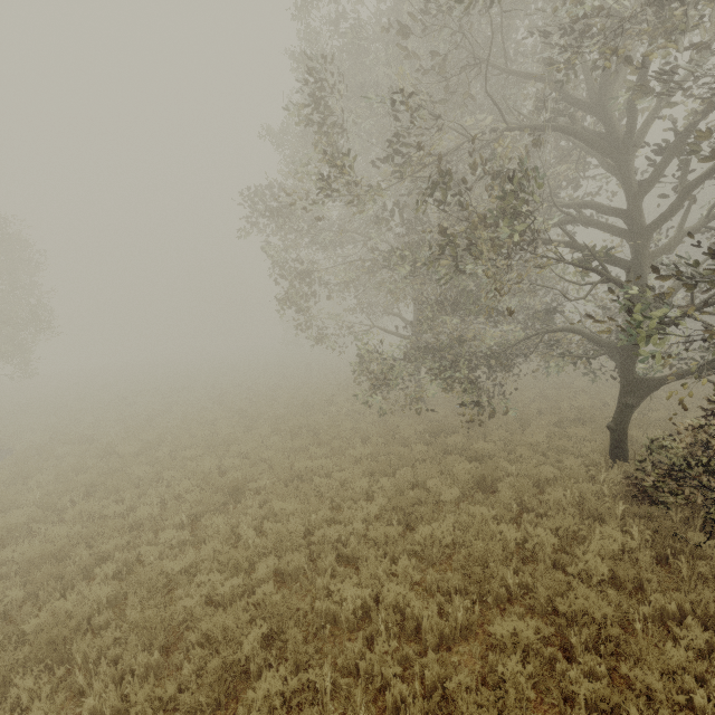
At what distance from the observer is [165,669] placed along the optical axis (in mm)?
5043

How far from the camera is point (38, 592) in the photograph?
6.35 meters

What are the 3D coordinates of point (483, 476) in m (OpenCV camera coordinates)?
(3.23, 3.06, 9.20)

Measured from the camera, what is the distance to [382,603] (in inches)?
217

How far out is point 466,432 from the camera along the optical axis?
12297 millimetres

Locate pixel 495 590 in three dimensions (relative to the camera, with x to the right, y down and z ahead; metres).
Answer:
(2.21, 3.72, 5.71)

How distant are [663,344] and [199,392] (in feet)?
77.5

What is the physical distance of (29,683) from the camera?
4.34 meters

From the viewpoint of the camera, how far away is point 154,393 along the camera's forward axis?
935 inches

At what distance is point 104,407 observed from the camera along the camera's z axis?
2025 centimetres

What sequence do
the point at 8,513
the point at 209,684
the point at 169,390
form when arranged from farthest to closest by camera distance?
the point at 169,390 > the point at 8,513 > the point at 209,684

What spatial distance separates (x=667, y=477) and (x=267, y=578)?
24.3 ft

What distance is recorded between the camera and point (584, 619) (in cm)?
486

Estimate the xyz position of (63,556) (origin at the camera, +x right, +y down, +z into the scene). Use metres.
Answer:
(-6.06, 4.10, 7.36)

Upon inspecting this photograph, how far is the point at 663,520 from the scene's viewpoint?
6.91 m

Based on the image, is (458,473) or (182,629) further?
(458,473)

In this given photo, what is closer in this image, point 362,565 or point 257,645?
point 257,645

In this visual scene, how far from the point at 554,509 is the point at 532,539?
1107 millimetres

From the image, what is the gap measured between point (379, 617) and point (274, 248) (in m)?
12.5

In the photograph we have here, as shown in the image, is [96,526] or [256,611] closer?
[256,611]

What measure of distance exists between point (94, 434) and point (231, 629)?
1530 cm

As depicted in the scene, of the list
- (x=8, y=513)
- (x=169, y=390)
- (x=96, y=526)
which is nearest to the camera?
(x=96, y=526)
